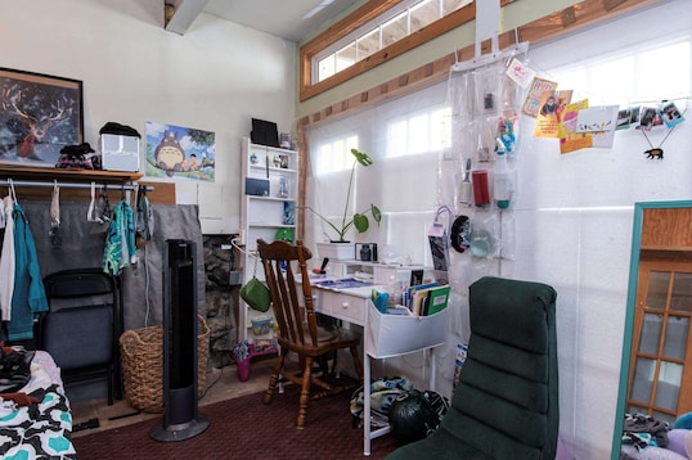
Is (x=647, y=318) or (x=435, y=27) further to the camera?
(x=435, y=27)

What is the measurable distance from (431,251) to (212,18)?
9.28ft

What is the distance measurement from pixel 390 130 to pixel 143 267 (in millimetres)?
2110

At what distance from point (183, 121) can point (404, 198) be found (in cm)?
199

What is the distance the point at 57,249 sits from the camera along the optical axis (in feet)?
9.58

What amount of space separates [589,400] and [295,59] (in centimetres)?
372

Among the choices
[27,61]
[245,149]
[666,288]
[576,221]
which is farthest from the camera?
[245,149]

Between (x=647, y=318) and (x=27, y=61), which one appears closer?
(x=647, y=318)

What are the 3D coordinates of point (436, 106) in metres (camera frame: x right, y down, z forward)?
(0.59, -0.81, 2.75)

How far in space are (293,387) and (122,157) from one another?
2.02 m

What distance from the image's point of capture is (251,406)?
2814 mm

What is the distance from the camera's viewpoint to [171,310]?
8.04 feet

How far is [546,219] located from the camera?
6.98 feet

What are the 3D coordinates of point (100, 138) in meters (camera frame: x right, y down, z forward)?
(-1.67, -0.63, 2.91)

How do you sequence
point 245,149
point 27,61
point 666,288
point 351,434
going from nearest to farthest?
point 666,288
point 351,434
point 27,61
point 245,149

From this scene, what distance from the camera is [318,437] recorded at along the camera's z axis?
7.89 ft

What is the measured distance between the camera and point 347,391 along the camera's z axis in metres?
3.04

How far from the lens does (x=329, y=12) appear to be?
143 inches

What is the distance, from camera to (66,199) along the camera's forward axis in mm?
3039

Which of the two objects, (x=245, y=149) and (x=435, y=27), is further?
(x=245, y=149)

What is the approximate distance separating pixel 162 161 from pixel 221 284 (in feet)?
3.72

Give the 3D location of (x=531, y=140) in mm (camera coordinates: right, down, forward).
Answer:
(954, -460, 2170)

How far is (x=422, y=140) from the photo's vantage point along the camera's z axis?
2851mm
